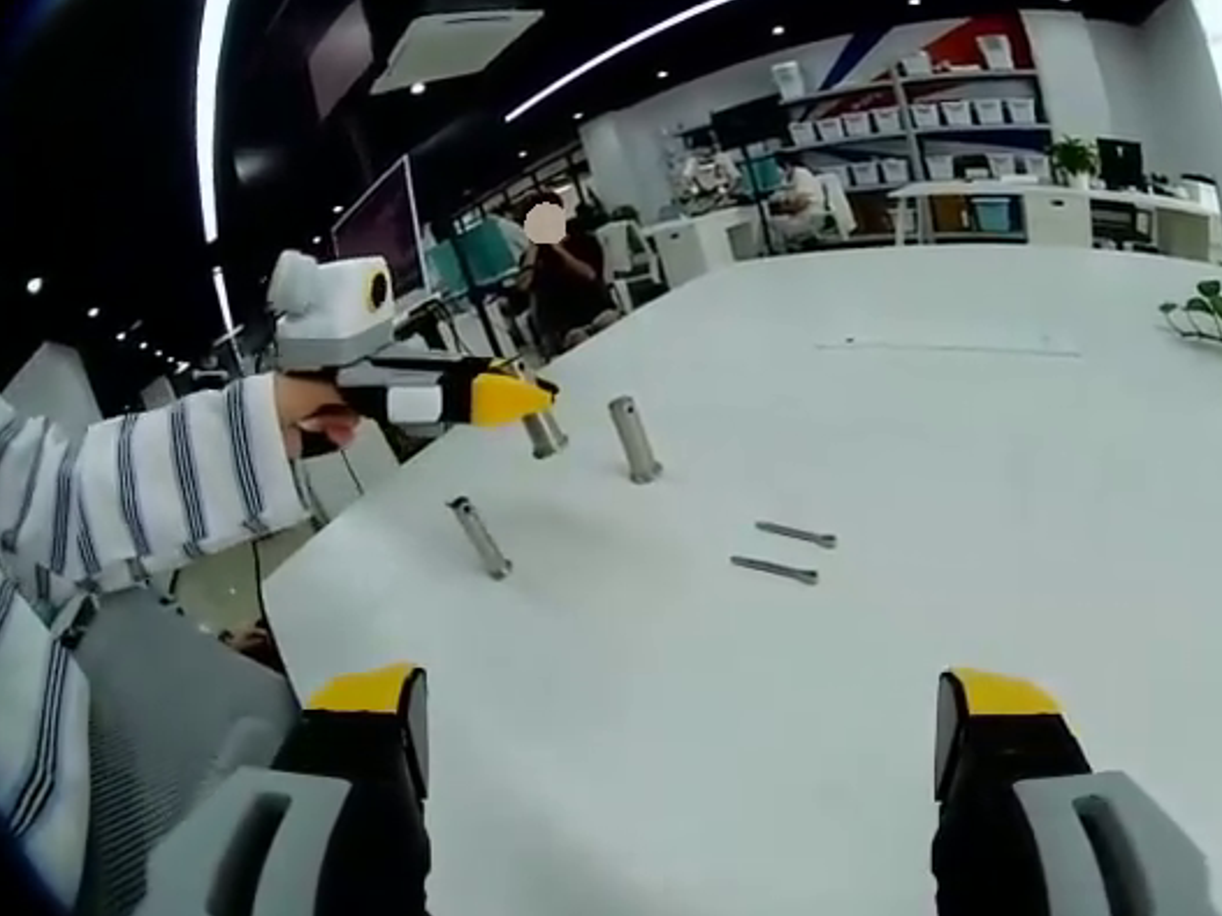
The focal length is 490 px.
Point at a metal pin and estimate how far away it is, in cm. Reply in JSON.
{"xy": [643, 462], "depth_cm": 37.1}
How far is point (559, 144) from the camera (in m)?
5.059
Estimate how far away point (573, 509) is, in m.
0.373
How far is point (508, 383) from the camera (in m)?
0.272
